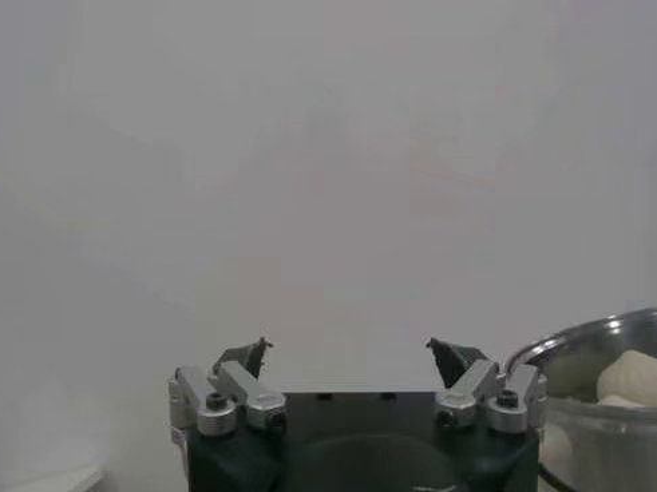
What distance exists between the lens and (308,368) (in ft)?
2.26

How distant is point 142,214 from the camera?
0.70 metres

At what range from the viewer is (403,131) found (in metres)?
0.70

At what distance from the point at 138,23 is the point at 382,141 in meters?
0.44

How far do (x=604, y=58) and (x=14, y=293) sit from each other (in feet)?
3.34

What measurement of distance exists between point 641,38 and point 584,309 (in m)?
0.43

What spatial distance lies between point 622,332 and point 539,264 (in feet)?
0.72

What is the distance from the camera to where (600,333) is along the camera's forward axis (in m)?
0.48

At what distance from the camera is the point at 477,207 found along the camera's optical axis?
2.261 ft

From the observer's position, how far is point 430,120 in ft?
2.29

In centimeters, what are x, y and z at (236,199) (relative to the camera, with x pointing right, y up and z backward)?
(-14.7, 7.3, -70.0)

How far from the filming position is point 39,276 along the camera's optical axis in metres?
0.71

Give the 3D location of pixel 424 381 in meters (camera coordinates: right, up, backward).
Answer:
(0.149, -0.210, -0.682)

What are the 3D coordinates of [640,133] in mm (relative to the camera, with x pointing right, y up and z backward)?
(486, 176, -690)

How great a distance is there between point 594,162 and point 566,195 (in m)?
0.07

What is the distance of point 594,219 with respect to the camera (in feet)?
2.25

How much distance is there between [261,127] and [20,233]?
43.1cm

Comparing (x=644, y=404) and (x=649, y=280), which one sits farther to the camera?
(x=649, y=280)

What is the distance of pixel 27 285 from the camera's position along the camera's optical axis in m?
0.71

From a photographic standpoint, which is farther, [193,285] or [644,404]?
[193,285]
